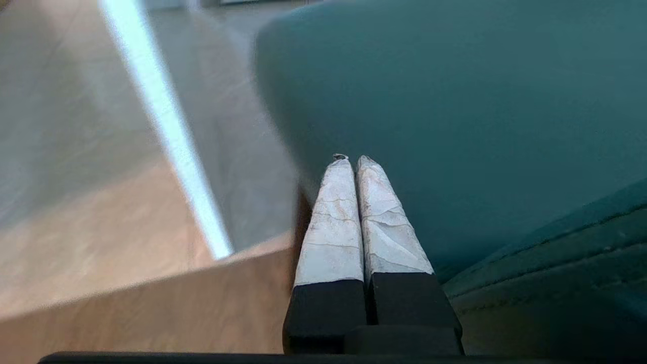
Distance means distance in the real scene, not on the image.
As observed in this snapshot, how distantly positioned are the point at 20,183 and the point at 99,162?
0.722 ft

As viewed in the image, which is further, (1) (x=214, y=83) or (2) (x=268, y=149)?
(1) (x=214, y=83)

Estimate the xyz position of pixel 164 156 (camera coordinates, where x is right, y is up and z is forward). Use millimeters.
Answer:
(-531, 93, 1065)

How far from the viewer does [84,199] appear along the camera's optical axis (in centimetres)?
94.5

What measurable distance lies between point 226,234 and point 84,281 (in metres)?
0.345

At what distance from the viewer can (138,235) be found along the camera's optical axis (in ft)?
2.824

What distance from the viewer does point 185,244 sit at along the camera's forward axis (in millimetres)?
844

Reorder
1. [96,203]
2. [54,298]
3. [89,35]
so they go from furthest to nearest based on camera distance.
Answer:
[89,35] > [96,203] > [54,298]

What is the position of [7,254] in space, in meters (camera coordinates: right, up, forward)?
(-0.814, -0.178, 0.821)

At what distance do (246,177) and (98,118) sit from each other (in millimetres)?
677

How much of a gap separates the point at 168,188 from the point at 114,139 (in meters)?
0.346

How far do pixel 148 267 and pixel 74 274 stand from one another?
175mm

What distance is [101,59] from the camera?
4.858 feet

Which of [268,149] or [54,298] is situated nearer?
[54,298]

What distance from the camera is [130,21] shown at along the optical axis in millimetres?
397

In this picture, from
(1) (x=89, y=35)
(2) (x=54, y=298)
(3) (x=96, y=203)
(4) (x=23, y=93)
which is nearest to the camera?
(2) (x=54, y=298)

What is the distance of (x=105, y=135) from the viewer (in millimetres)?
1141

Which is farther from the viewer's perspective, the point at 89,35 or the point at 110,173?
the point at 89,35

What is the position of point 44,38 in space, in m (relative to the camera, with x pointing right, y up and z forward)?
(-1.420, 0.738, 1.625)

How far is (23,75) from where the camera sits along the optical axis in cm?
140.3

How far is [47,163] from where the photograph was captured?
104.4cm

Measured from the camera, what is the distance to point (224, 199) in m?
0.945

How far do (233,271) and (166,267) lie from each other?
0.558ft
